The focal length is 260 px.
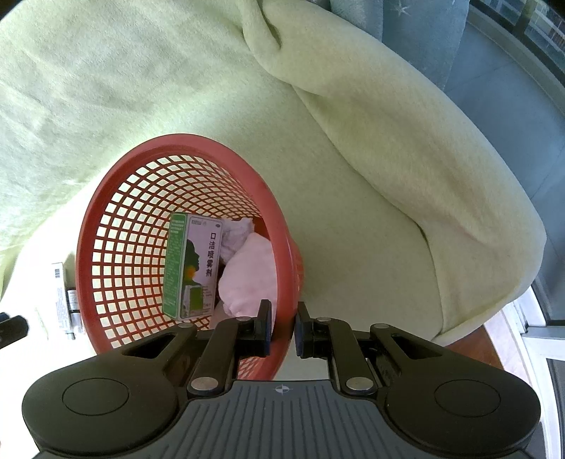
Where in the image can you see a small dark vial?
(72,300)

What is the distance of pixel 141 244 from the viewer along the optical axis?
0.22m

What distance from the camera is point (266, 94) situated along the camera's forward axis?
0.33 metres

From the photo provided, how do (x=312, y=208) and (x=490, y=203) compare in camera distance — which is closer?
(x=490, y=203)

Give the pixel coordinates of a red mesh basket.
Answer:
(117, 197)

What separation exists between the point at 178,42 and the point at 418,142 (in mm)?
315

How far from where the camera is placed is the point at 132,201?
195 millimetres

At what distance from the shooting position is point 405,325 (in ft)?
0.90

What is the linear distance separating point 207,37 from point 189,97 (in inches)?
3.87

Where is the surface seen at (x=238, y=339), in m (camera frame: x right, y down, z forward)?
(-0.015, 0.033, 0.086)

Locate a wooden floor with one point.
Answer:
[486,340]

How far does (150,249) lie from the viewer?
0.749 feet

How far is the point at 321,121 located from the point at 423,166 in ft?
0.47

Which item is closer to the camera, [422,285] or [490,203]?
[490,203]

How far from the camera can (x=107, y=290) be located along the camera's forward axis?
189mm

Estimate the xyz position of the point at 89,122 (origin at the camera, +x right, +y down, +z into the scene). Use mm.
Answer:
(-279, -176, 271)

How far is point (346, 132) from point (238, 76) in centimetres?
19.4

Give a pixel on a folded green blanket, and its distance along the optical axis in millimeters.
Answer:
(405, 148), 230 millimeters

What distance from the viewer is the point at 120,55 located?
0.22 m

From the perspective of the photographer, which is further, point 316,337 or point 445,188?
point 445,188

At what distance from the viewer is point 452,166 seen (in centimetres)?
19.4
